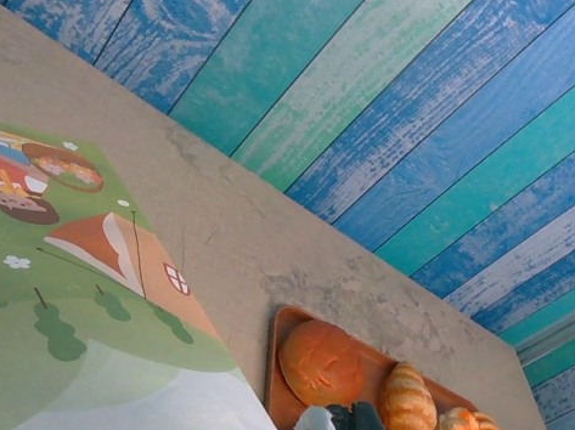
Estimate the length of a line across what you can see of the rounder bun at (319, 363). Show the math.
Physical size ≈ 8.1 cm
Endpoints: (281, 367), (360, 359)
Size in pixels = √((360 - 281)² + (367 - 359)²) = 79 px
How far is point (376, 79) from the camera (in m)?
0.600
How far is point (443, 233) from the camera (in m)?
0.788
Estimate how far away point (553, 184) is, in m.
0.741
